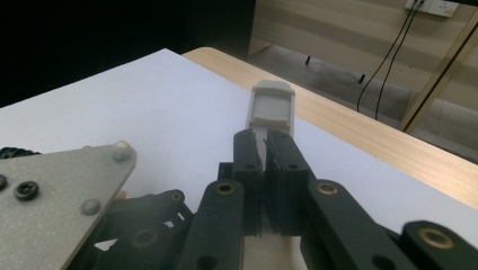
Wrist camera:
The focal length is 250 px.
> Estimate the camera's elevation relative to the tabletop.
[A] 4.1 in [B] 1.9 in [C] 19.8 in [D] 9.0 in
[D]
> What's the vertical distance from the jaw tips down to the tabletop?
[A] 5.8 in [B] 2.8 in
[A]
